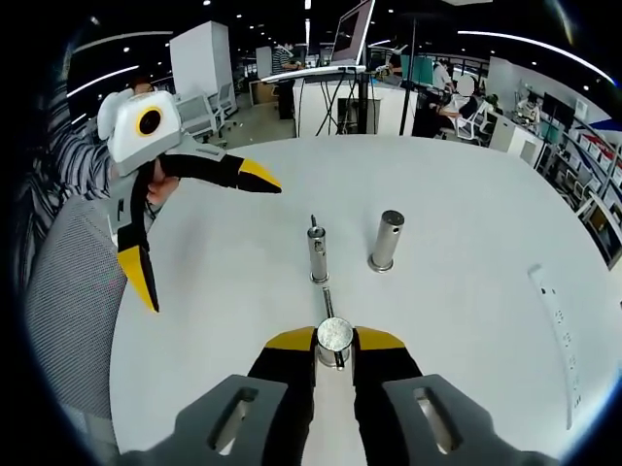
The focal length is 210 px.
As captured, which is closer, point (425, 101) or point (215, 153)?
point (215, 153)

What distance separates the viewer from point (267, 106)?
13.121 ft

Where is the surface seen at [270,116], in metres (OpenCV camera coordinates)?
(-0.985, -2.248, 3.269)

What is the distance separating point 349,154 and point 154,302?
383 millimetres

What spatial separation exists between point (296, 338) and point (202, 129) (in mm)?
2565

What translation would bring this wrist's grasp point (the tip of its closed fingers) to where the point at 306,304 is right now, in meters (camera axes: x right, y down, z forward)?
(-0.019, -0.002, 0.054)

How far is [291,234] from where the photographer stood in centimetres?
23.7

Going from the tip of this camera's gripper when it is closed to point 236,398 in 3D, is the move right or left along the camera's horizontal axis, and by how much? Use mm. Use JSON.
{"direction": "left", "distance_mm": 31}

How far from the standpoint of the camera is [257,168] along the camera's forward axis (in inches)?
7.30

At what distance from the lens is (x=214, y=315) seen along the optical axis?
6.64 inches

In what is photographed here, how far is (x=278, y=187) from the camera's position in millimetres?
193

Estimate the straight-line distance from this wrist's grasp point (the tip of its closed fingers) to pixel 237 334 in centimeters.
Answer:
9.0

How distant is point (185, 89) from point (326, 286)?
393.4cm

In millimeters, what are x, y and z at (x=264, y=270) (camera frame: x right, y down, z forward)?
(-60, 34, 204)

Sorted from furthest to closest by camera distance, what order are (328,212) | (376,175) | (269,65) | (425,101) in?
(269,65)
(425,101)
(376,175)
(328,212)

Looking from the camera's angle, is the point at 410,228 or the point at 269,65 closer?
the point at 410,228

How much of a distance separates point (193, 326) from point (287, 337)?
0.126 meters

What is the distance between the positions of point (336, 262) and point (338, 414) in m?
0.145

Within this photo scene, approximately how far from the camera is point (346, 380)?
0.132 metres

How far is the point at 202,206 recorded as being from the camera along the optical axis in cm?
28.4

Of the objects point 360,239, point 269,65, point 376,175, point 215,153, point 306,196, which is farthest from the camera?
point 269,65

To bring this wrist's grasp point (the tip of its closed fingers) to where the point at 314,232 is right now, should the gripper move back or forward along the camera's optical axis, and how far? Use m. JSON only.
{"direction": "forward", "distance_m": 0.026}

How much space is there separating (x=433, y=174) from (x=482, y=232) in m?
0.152

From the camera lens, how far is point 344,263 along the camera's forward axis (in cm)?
20.9

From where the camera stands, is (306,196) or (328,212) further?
(306,196)

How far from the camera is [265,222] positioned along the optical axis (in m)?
0.252

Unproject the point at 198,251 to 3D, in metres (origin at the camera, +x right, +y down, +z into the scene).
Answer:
(-0.155, 0.018, 0.222)
